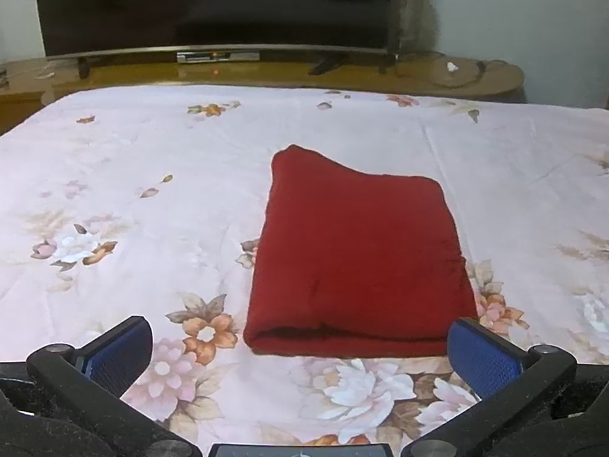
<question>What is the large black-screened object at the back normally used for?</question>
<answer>watching shows or videos</answer>
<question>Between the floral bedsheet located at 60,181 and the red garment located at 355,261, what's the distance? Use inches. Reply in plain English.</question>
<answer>Somewhere around 18.6 inches.</answer>
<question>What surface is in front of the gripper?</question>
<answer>It is a flat surface covered with a pale, flower-patterned sheet.</answer>
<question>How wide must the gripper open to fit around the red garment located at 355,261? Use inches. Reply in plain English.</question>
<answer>About 8.6 inches across.</answer>
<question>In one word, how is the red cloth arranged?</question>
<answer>folded</answer>
